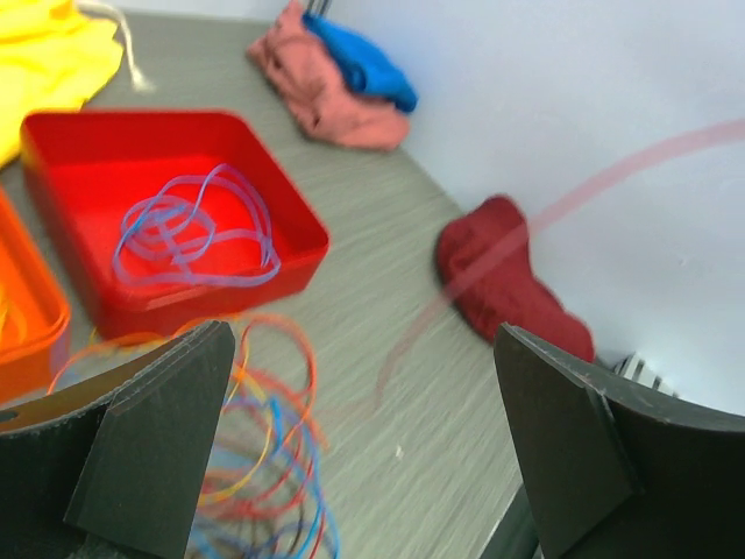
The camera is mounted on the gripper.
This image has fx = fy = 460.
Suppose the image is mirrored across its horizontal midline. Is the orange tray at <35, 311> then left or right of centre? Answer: left
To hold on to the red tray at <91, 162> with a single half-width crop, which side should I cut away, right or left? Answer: right
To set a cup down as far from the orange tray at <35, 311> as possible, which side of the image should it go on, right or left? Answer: right
